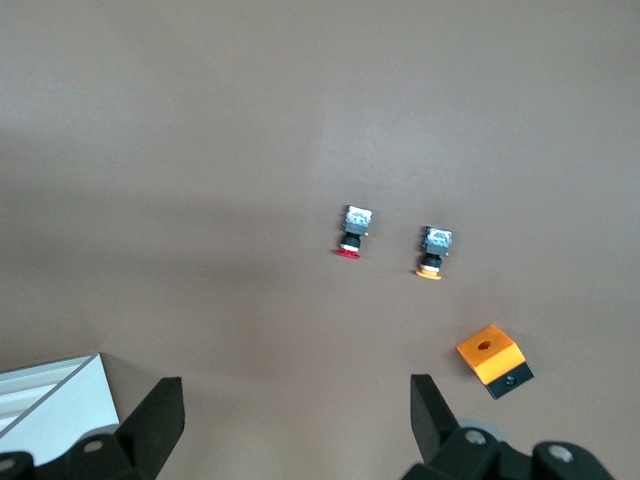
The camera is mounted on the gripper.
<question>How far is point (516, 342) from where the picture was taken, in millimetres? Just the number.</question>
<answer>642</answer>
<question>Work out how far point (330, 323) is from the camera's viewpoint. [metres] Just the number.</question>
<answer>0.629</answer>
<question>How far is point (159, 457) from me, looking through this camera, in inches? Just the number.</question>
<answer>4.9</answer>
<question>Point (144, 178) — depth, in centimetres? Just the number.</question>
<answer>58.4</answer>
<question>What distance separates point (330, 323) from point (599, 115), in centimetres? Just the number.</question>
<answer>52.3</answer>
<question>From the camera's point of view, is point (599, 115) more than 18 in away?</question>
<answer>Yes</answer>
